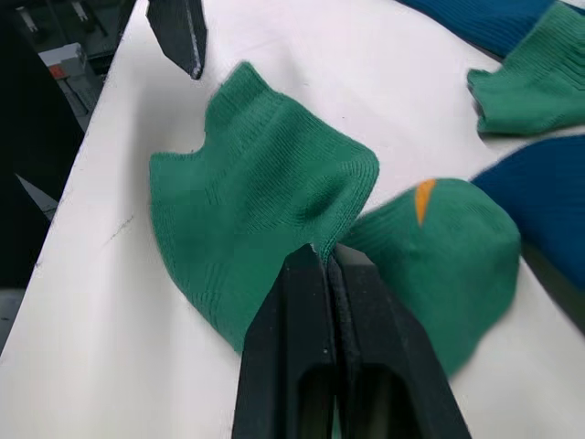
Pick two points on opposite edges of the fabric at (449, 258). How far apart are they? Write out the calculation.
Actual size ≈ 5.7 cm
Edge pixels: (399, 195), (497, 318)
Apparent size = √((497 − 399)² + (318 − 195)²) = 157 px
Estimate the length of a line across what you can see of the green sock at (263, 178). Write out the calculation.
Actual size ≈ 8.4 cm
Edge pixels: (173, 278), (318, 119)
Apparent size = √((318 − 173)² + (278 − 119)²) = 215 px
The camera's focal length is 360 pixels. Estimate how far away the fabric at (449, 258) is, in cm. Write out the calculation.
Depth = focal length × actual size ÷ apparent size = 360 × 5.7 ÷ 157 = 13.1 cm
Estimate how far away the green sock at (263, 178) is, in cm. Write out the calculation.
Depth = focal length × actual size ÷ apparent size = 360 × 8.4 ÷ 215 = 14.1 cm
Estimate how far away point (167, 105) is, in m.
0.24
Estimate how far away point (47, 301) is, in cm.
16.1
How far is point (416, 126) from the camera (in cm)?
19.6
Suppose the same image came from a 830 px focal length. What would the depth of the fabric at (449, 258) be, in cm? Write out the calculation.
Depth = focal length × actual size ÷ apparent size = 830 × 5.7 ÷ 157 = 30.1 cm
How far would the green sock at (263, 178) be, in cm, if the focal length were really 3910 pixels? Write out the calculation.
Depth = focal length × actual size ÷ apparent size = 3910 × 8.4 ÷ 215 = 152.8 cm
